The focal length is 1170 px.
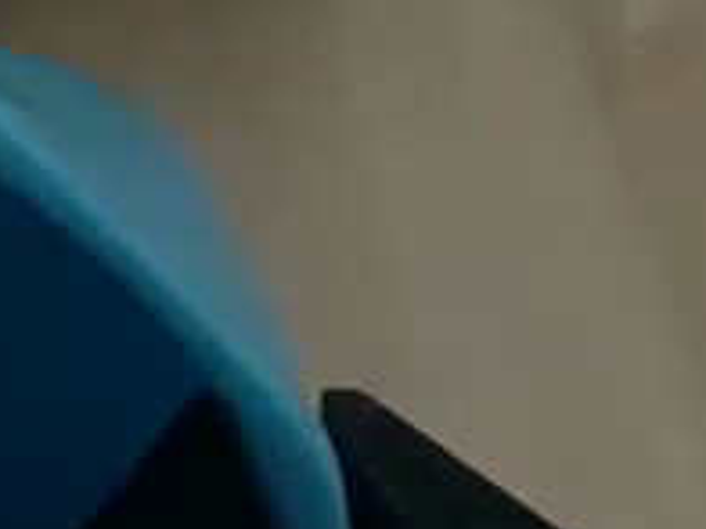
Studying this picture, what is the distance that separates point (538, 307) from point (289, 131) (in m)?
0.055

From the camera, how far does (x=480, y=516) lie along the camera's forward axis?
0.263 ft

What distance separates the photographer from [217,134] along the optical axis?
8.04 inches

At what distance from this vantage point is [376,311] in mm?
206

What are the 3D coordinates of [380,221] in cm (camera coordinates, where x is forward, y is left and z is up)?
(21.0, -0.4, 0.8)

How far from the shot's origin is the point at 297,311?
20.2 cm

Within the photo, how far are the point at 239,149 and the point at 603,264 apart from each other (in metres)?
0.070

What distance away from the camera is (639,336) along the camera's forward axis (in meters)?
0.220

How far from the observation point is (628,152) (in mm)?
397

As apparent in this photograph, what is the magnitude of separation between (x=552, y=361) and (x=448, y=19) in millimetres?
66

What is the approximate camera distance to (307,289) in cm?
20.3

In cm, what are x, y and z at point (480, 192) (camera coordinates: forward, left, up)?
(21.7, -2.2, 1.3)

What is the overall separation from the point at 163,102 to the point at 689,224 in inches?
9.54

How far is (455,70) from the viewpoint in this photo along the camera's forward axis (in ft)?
0.724

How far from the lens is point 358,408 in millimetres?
102

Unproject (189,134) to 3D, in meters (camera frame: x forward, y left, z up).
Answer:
(0.203, 0.029, 0.023)

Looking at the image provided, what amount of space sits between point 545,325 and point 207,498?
0.141 meters

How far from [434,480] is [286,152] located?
0.127 meters
